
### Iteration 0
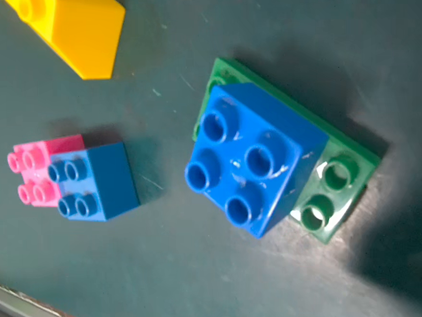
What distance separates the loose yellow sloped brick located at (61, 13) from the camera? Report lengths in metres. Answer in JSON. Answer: {"value_m": 0.135}
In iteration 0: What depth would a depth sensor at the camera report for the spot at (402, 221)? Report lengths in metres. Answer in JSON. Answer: {"value_m": 0.094}
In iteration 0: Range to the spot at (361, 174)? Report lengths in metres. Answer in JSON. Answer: {"value_m": 0.093}

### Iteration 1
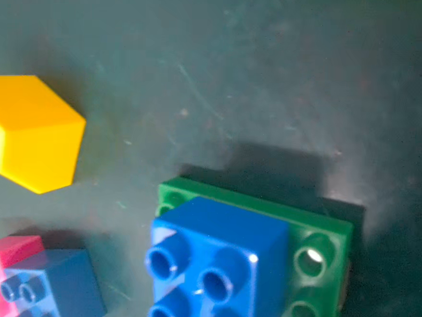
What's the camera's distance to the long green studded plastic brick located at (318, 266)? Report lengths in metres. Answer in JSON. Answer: {"value_m": 0.086}
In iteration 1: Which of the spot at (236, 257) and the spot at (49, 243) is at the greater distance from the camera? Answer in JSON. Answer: {"value": "spot at (49, 243)"}
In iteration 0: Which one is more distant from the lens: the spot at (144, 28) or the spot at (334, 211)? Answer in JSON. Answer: {"value": "spot at (144, 28)"}
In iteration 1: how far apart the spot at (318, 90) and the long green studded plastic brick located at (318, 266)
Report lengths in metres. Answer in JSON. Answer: {"value_m": 0.047}
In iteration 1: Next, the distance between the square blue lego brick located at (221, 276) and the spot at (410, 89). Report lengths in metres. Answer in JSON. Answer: {"value_m": 0.063}
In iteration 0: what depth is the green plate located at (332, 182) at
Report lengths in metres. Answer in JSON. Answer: {"value_m": 0.099}
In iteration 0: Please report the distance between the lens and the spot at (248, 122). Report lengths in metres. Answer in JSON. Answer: {"value_m": 0.094}
